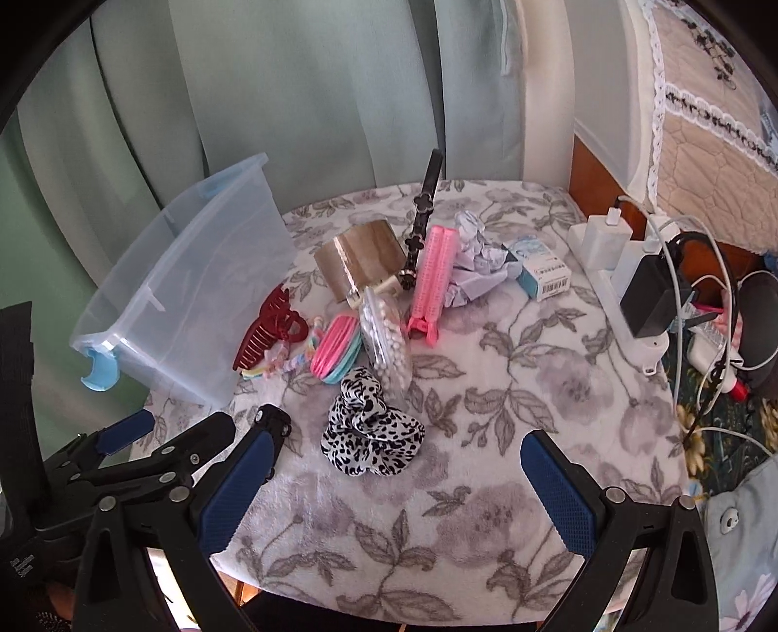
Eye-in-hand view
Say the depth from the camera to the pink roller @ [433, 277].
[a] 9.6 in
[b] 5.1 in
a
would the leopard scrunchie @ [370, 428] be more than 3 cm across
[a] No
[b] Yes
b
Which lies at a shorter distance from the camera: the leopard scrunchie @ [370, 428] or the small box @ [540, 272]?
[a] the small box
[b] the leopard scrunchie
b
